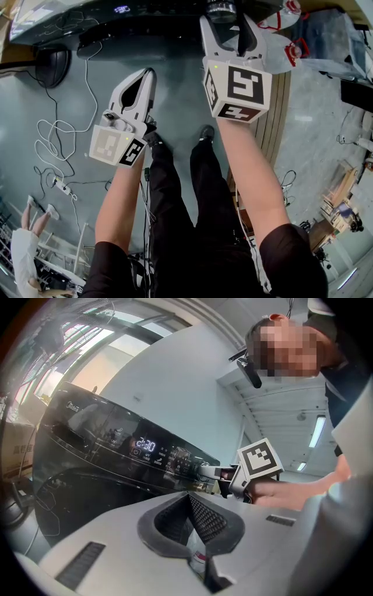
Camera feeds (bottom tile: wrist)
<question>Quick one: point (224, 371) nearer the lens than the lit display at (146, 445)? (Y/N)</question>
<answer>N</answer>
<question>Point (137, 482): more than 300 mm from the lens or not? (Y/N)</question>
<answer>N</answer>
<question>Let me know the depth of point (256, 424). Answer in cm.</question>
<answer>Its depth is about 217 cm.</answer>
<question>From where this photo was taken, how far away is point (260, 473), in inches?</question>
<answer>Looks like 5 in.</answer>
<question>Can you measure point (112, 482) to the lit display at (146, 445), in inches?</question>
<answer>It comes to 4 in.</answer>
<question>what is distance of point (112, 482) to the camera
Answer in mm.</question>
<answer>The camera is 138 mm from point (112, 482).</answer>
